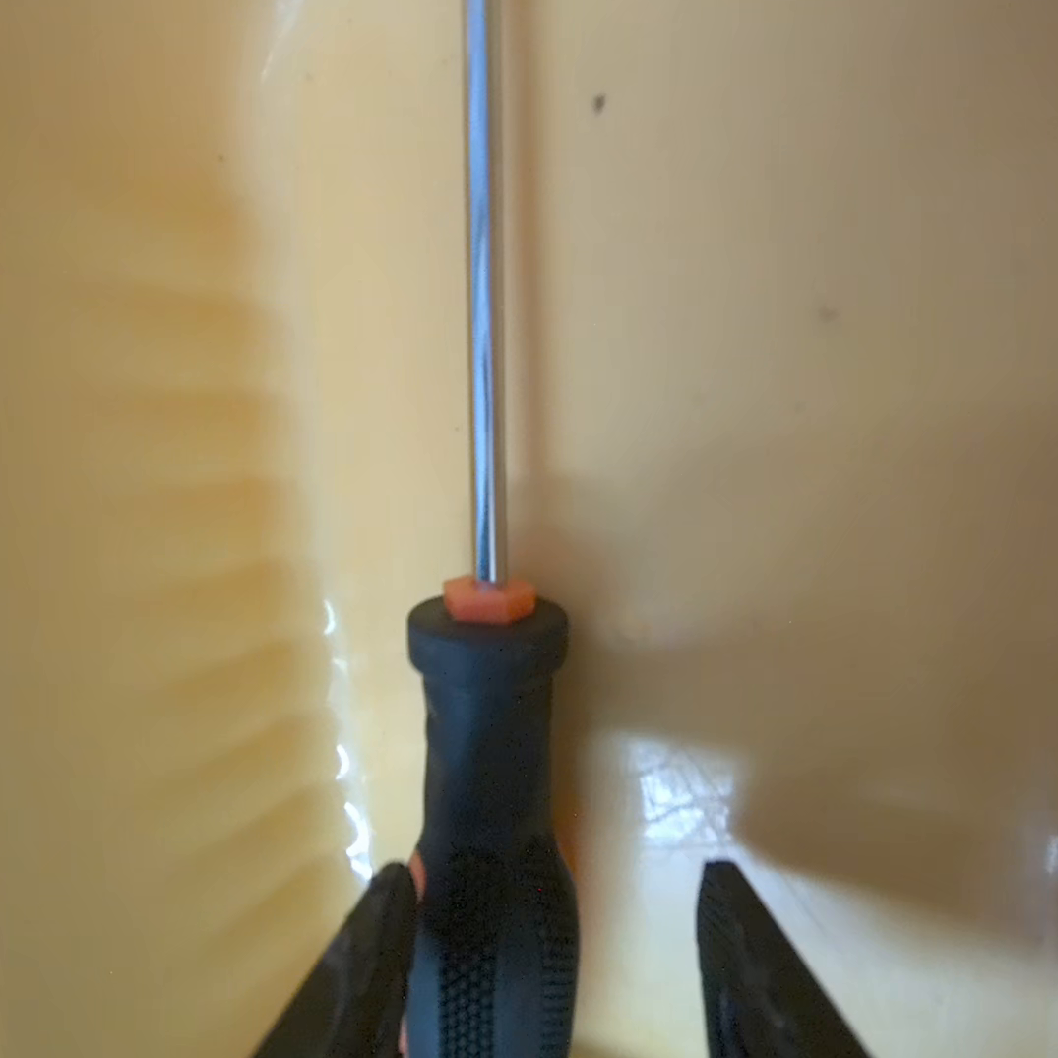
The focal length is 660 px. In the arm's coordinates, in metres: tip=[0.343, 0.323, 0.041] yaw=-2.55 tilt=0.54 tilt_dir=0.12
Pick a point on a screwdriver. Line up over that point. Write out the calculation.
Screwdriver: at (492, 961)
Going straight down, the gripper lands at: (628, 774)
Gap right in the picture ~ -0.008 m
Gap up in the picture ~ -0.012 m
Picture right, in the arm's axes = (cos(yaw), sin(yaw)) = (cos(-2.55), sin(-2.55)) = (-0.830, -0.558)
Picture up, in the arm's axes = (-sin(yaw), cos(yaw)) = (0.558, -0.830)
Move = gap right * picture right + gap up * picture up = -0.008 * (-0.830, -0.558) + (-0.012) * (0.558, -0.830) = (0.000, 0.014) m
Goal = tip + move = (0.343, 0.323) + (0.000, 0.014) = (0.343, 0.337) m
Distance to move = sqrt(0.000**2 + 0.014**2) = 0.014 m
Lined up already (within 0.02 m)? 0.014 < 0.02, so yes
